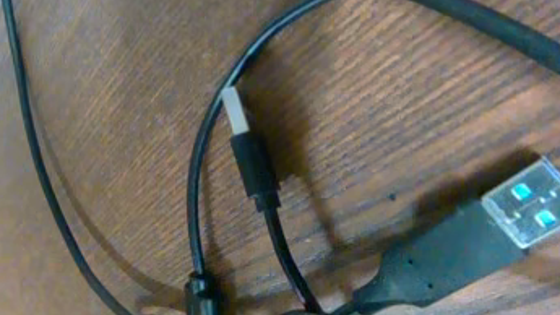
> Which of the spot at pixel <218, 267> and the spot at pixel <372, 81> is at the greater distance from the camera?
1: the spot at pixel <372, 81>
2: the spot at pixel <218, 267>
2: the spot at pixel <218, 267>
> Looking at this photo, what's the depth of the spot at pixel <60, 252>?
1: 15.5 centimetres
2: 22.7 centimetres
2: 22.7 centimetres
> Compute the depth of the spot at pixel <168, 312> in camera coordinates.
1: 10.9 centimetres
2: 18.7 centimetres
2: 18.7 centimetres
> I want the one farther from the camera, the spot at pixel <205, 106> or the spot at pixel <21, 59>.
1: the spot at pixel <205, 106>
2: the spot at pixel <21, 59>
2: the spot at pixel <21, 59>
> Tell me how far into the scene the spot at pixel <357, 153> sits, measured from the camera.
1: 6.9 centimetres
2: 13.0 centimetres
2: 13.0 centimetres
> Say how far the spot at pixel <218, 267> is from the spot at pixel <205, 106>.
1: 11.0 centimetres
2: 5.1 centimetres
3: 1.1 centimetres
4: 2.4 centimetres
2: 5.1 centimetres
